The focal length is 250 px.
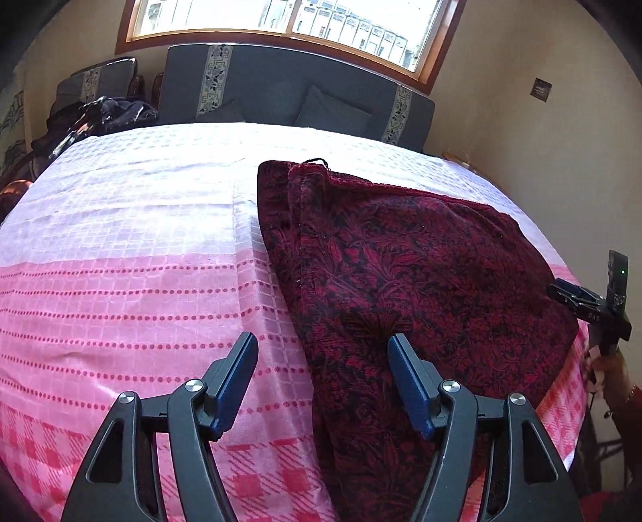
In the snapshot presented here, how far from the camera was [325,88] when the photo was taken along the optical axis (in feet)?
3.211

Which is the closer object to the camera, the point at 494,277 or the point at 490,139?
the point at 494,277

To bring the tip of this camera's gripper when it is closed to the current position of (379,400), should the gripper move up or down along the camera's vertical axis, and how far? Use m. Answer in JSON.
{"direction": "down", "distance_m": 0.024}

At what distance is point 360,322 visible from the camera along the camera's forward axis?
119 mm

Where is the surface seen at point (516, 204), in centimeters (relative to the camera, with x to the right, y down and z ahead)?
(147.1, -50.4, 138.5)

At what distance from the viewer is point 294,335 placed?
0.468ft

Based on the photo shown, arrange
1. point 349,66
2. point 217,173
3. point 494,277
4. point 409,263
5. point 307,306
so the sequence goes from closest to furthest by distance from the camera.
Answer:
point 307,306, point 409,263, point 494,277, point 217,173, point 349,66

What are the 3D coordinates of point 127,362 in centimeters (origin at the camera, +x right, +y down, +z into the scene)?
(-11.0, 5.2, 10.1)

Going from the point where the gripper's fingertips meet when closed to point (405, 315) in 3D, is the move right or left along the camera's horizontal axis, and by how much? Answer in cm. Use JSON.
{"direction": "right", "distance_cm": 4.6}

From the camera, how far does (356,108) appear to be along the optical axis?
103.3cm

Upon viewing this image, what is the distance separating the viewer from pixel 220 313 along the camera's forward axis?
14.5cm

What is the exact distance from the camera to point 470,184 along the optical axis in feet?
1.908

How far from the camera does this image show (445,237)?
0.178 metres

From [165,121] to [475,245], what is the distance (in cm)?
128.3

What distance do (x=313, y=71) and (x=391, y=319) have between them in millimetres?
1261

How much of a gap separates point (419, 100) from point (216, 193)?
1463mm

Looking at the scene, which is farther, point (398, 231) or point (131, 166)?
point (131, 166)

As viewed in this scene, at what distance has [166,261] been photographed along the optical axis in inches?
6.16

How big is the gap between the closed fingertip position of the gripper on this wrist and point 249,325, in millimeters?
45

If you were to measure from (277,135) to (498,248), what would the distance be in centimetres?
38.7

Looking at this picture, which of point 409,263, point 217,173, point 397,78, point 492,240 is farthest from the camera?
point 397,78

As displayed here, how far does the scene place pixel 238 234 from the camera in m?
0.192

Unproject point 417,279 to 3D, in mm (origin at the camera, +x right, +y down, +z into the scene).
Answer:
(61, 5, 149)

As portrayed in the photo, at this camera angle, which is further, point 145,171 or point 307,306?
point 145,171

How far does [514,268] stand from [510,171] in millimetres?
1879

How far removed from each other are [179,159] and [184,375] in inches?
10.93

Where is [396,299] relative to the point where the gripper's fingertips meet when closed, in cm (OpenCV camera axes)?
(4.2, -1.9, 0.4)
